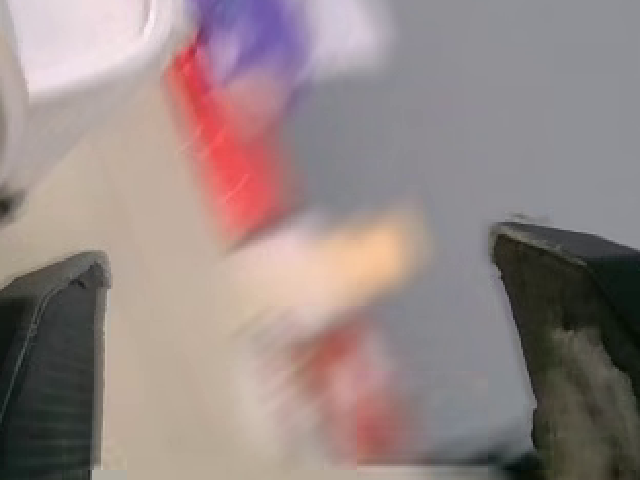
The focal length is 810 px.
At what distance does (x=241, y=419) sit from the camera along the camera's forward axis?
0.462 meters

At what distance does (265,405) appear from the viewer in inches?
20.13

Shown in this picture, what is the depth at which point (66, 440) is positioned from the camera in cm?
7.8

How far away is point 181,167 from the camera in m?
0.531

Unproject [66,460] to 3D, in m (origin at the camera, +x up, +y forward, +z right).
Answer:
(-0.022, 0.078, -0.025)

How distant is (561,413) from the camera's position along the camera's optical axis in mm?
86

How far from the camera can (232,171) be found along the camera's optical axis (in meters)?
0.597

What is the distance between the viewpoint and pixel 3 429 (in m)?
0.063

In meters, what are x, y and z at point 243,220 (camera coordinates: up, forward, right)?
(0.014, 0.596, -0.059)

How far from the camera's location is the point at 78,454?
82 millimetres

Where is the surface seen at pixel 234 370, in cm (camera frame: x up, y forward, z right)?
(-7.9, 48.1, -5.3)

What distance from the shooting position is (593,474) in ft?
0.261

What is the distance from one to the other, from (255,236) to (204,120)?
0.306 feet
